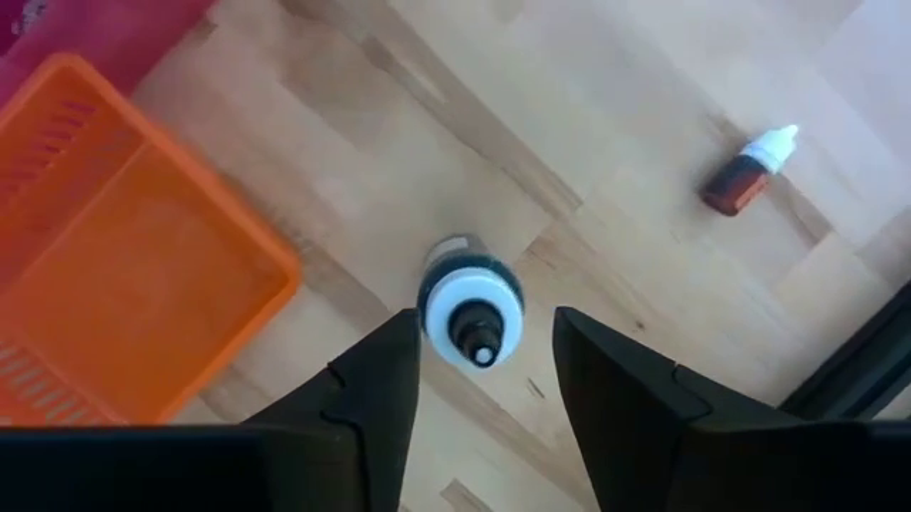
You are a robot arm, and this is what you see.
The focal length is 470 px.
Pushing the orange tray at (130,285) to the white cap at (471,302) moves it, in depth from the camera, closer
Moving the white cap at (471,302) over to the orange tray at (130,285) requires a horizontal shift in the frame to the left.
Horizontal side of the brown dropper bottle at (748,169) where the fingertips appear: left
Relative to the brown dropper bottle at (748,169), the white cap at (471,302) in camera depth is closer.
In image terms, the vertical direction the orange tray at (130,285) must move to reach the brown dropper bottle at (748,169) is up.
In image terms, the vertical direction the brown dropper bottle at (748,169) must move to reach the white cap at (471,302) is down.
